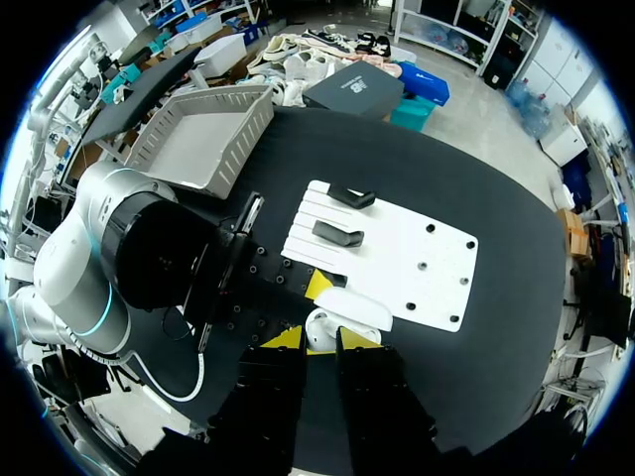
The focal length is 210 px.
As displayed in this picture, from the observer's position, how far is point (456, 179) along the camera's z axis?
31.3 cm

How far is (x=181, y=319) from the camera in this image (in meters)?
0.302

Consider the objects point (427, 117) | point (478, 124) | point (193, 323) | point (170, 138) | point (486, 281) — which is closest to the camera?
point (193, 323)

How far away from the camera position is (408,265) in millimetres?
284

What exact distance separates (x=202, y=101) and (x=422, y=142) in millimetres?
509

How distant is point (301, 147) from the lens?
34.7 cm

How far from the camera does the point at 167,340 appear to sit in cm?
29.5

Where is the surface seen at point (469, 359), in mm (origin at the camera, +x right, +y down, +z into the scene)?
(249, 186, 251)

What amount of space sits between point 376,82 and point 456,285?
0.677 meters

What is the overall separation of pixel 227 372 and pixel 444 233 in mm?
419

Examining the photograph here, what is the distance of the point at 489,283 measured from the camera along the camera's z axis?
27.3cm

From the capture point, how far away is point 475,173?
1.031 ft

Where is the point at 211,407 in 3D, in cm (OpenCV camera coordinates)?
(-20.5, 29.4, 26.6)

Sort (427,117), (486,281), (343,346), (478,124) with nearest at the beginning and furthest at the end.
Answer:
(343,346)
(486,281)
(427,117)
(478,124)

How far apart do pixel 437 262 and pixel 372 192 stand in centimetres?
14.2

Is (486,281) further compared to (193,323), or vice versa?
(486,281)

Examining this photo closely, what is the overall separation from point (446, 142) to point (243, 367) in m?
1.671

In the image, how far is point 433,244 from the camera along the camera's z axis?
0.941 feet

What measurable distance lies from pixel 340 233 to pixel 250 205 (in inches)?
5.91

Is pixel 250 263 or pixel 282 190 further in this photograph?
pixel 282 190

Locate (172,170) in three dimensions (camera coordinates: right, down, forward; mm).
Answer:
(-347, -184, 369)

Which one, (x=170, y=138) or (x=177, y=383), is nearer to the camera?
(x=177, y=383)

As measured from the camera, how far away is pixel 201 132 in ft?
1.259
